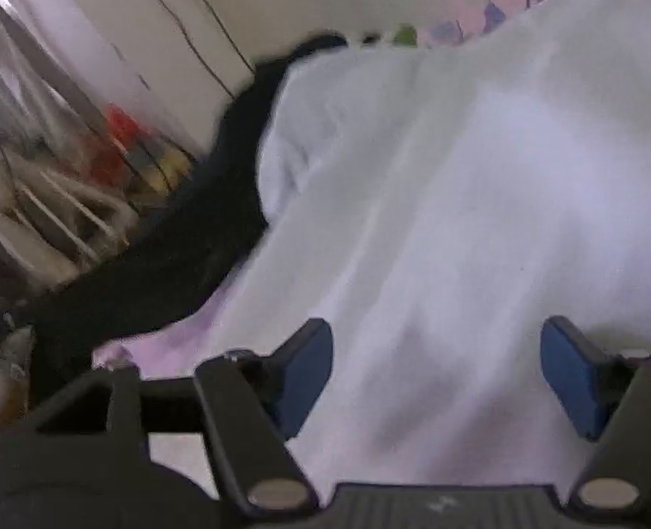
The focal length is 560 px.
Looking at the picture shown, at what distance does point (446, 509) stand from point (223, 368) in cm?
5.0

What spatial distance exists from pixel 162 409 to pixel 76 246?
2.776ft

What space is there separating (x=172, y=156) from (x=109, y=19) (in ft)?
0.781

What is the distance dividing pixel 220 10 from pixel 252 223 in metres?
0.477

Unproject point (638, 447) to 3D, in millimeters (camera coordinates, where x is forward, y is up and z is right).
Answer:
(62, -25, 39)

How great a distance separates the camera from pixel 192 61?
0.792 meters

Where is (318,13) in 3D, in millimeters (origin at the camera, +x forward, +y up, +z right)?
(618, 294, -17)

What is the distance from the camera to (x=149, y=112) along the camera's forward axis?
2.772 ft

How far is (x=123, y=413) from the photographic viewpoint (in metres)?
0.079

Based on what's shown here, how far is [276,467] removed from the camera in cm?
6.7

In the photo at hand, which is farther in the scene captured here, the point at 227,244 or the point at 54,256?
the point at 54,256

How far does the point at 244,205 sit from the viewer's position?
0.420 meters

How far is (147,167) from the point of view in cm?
86.0

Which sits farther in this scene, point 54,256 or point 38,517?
point 54,256

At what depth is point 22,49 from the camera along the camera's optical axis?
3.215 ft

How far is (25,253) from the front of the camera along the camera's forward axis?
31.36 inches

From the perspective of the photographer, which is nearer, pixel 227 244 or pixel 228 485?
pixel 228 485
